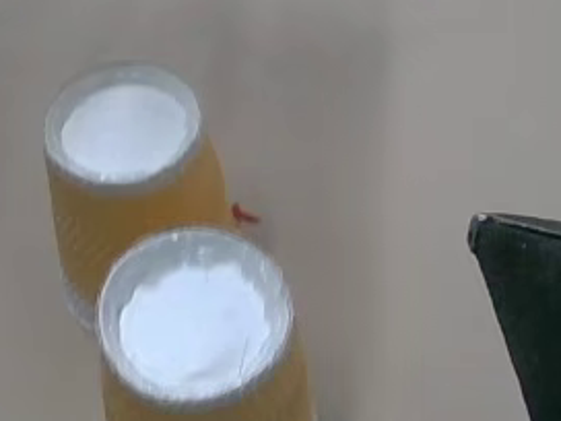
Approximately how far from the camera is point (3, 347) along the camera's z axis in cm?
29.3

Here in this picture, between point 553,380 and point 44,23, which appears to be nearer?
point 553,380

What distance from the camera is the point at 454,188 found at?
346mm

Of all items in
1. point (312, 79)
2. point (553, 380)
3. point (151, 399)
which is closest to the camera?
point (553, 380)

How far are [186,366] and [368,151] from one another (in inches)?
6.90

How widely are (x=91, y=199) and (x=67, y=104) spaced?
36 millimetres

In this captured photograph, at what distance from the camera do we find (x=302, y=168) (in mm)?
351

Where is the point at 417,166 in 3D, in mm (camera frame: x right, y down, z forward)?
(56, -19, 353)

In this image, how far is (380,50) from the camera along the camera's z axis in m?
0.396

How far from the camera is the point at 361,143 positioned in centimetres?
36.0

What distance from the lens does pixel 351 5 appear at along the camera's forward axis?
41.5cm

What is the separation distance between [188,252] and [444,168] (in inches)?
6.24

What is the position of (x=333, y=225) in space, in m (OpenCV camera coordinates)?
(0.020, 0.006, 0.333)

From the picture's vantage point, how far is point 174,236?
0.228m

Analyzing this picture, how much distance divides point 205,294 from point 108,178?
49mm

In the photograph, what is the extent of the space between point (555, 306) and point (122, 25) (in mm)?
349

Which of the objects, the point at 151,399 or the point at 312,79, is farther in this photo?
the point at 312,79

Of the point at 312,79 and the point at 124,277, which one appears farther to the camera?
the point at 312,79

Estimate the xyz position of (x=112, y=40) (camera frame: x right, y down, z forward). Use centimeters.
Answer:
(-8.4, -8.5, 39.8)

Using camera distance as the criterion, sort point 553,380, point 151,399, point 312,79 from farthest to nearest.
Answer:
point 312,79 → point 151,399 → point 553,380

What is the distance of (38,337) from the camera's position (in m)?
0.297

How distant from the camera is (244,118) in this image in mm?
368

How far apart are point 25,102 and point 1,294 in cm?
10.5
